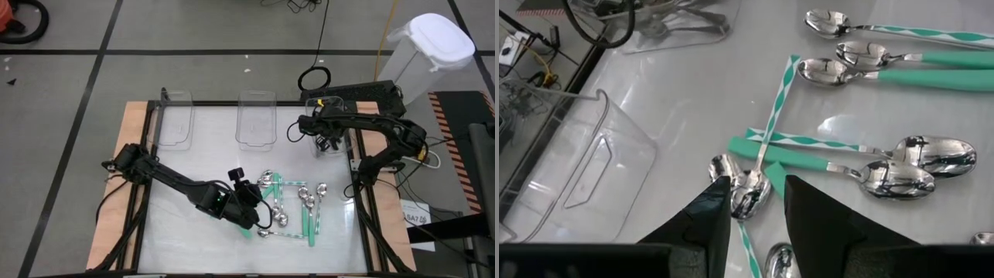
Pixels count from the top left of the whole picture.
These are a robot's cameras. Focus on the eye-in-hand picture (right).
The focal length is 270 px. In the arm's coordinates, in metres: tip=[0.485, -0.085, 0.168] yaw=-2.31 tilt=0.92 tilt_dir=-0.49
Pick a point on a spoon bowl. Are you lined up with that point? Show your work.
Spoon bowl: pixel (750, 195)
Going straight down, the gripper lands at: (797, 252)
Gap right in the picture ≈ -0.039 m
Gap up in the picture ≈ 0.053 m
Picture right, in the arm's axes = (cos(yaw), sin(yaw)) = (cos(-2.31), sin(-2.31)) = (-0.674, -0.739)
Picture up, in the arm's axes = (-sin(yaw), cos(yaw)) = (0.739, -0.674)
Move = gap right × picture right + gap up × picture up = -0.039 × (-0.674, -0.739) + 0.053 × (0.739, -0.674) = (0.065, -0.007) m
Target = tip + move = (0.485, -0.085) + (0.065, -0.007) = (0.550, -0.092) m
Length of the move = √(0.065² + (-0.007)²) = 0.065 m
Lined up (within 0.02 m)? 0.065 ≥ 0.02, so no
